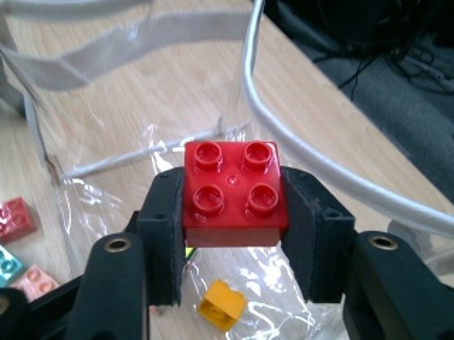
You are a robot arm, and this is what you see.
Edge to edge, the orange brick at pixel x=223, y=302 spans 3.1 cm.
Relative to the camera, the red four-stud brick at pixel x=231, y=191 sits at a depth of 9.7 cm.
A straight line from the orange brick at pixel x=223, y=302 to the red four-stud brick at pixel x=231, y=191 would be 17.5 cm long.
